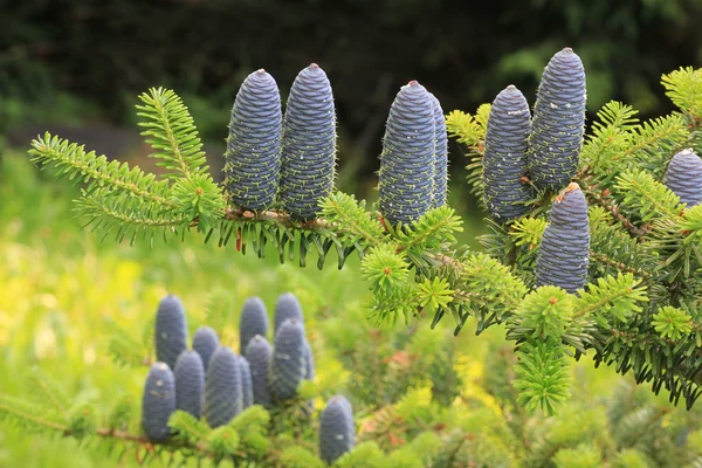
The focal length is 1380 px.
Do you know how wide the fir cone cluster seen at x=222, y=366 is? Use a full sentence.
In reality, the fir cone cluster seen at x=222, y=366 is 10.1 cm wide.

How wide is the blue fir cone seen at x=308, y=144, for grasping purposes? Use a full sentence.
The blue fir cone seen at x=308, y=144 measures 2.2 cm across.

Quick check: width of the fir branch seen at x=172, y=133? Use a full sentence.
The physical width of the fir branch seen at x=172, y=133 comes out to 2.0 cm.

Determine the length of the blue fir cone seen at x=308, y=144. Use a full sentence.
Measured along its longest side, the blue fir cone seen at x=308, y=144 is about 6.5 cm.

Tell me the distance between the fir branch seen at x=172, y=133 and the fir cone cluster seen at x=222, y=366. Use a full sentence.
The estimated distance from the fir cone cluster seen at x=222, y=366 to the fir branch seen at x=172, y=133 is 23.1 cm.

From the camera, how far is the fir cone cluster seen at x=222, y=366? Use a full sentence.
The fir cone cluster seen at x=222, y=366 sits 78.5 cm from the camera.

